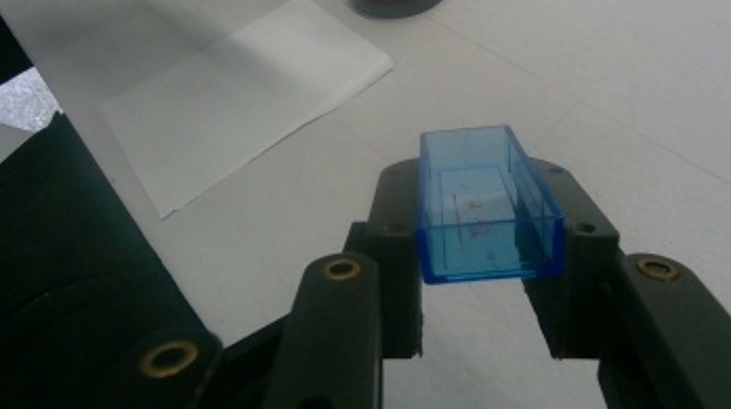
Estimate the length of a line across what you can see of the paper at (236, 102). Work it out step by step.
Actual size ~ 14.8 cm
Endpoints: (130, 163), (356, 34)
Apparent size = sqrt((356 - 130)**2 + (163 - 34)**2) = 260 px
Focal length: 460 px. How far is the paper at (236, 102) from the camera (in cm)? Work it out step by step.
Depth = focal length * actual size / apparent size = 460 * 14.8 / 260 = 26.2 cm
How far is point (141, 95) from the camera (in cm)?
27.8
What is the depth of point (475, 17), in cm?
28.1
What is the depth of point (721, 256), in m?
0.18
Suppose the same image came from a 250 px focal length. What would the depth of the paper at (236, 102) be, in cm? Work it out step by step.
Depth = focal length * actual size / apparent size = 250 * 14.8 / 260 = 14.2 cm
